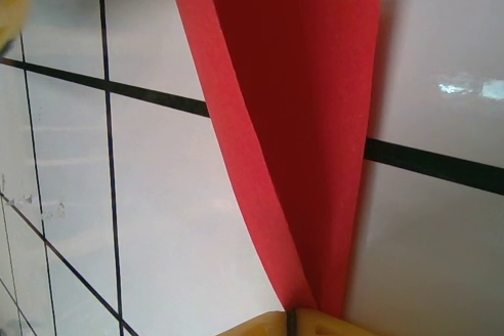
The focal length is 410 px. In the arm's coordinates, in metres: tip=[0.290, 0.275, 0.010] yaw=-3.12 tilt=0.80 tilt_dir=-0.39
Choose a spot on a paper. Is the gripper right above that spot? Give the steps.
Paper: at (285, 108)
Where the gripper would land: (303, 327)
Gap right in the picture ≈ 0.003 m
Gap up in the picture ≈ 0.051 m
Picture right, in the arm's axes = (cos(yaw), sin(yaw)) = (cos(-3.12), sin(-3.12)) = (-1.000, -0.022)
Picture up, in the arm's axes = (-sin(yaw), cos(yaw)) = (0.022, -1.000)
Move = gap right * picture right + gap up * picture up = 0.003 * (-1.000, -0.022) + 0.051 * (0.022, -1.000) = (-0.002, -0.051) m
Goal = tip + move = (0.290, 0.275) + (-0.002, -0.051) = (0.288, 0.224) m
Length of the move = sqrt((-0.002)^2 + (-0.051)^2) = 0.051 m
Lined up (within 0.02 m)? 0.051 >= 0.02, so no
